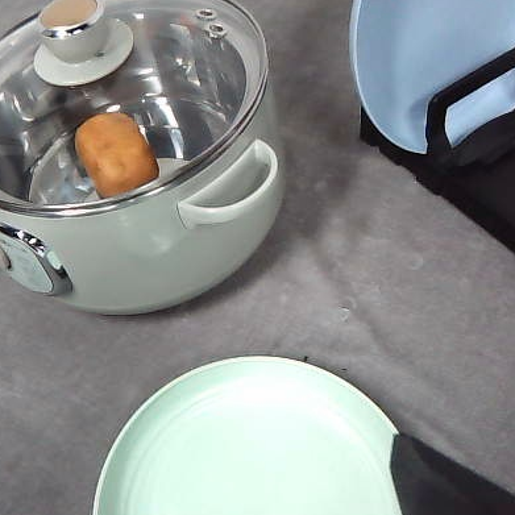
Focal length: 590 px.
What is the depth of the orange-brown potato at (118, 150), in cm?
45.0
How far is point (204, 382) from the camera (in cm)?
41.4
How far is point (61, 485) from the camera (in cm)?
41.6
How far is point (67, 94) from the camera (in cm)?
49.4
